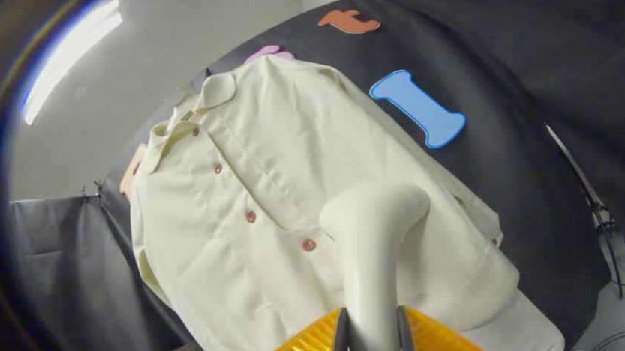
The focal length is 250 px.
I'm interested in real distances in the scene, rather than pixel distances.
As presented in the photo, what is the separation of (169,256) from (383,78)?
753 mm

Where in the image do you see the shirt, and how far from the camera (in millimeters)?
(264,195), 280 millimeters

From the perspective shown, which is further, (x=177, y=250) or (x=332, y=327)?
(x=177, y=250)

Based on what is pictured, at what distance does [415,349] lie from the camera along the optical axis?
2.89 inches

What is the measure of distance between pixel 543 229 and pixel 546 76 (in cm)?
54.5

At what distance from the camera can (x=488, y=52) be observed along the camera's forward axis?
57.8cm

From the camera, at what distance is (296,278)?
0.227 m

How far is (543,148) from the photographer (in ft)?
1.543

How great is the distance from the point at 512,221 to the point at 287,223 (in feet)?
1.815

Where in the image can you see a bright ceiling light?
(69, 56)

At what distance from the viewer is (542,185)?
0.444m

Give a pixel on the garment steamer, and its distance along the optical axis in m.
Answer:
(373, 255), 0.142 m

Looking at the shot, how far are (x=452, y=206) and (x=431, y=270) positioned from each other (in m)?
0.070

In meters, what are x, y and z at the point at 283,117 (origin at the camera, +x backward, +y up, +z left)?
(-0.322, 0.089, 0.041)

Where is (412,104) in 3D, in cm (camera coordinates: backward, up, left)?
(-63.8, 24.1, -27.1)

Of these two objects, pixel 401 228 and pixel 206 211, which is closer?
pixel 401 228

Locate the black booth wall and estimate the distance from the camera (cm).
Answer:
[527,75], 49.6 cm

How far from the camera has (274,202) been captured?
27.2 cm

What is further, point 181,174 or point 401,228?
point 181,174

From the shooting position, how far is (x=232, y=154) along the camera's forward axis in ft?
1.059

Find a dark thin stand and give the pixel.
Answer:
(594, 206)

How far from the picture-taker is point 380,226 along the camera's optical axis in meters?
0.158
